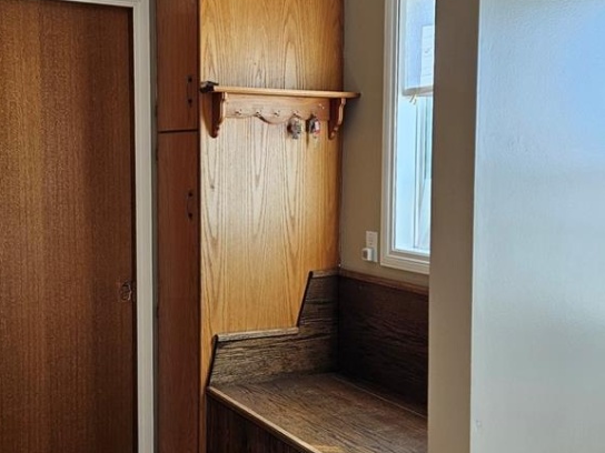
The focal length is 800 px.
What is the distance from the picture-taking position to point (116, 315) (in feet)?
11.4

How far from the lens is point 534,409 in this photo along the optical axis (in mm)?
1677

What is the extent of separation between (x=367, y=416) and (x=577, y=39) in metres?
1.57

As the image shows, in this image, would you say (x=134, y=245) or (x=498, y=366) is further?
(x=134, y=245)

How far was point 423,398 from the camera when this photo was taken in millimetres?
2941

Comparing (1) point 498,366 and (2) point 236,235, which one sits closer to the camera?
(1) point 498,366

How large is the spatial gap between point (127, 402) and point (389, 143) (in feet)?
5.32

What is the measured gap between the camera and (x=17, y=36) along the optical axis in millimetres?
3208

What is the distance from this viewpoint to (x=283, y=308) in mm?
3290

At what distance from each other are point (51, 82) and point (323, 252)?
1.33m

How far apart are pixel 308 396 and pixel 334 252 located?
67 centimetres

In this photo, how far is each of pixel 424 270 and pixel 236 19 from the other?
3.93ft

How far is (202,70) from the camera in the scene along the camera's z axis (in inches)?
120

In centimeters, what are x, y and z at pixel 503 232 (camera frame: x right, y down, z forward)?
(39, 1, 158)

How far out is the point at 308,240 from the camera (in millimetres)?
3338

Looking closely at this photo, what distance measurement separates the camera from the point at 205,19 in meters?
3.03

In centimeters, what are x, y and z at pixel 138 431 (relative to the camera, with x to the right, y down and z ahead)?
(-73, 91, 352)

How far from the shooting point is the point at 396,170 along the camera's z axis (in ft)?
10.2

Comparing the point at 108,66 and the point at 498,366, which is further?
the point at 108,66

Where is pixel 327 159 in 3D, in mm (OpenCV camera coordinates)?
(103, -281, 3359)

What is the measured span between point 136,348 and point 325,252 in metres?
0.94
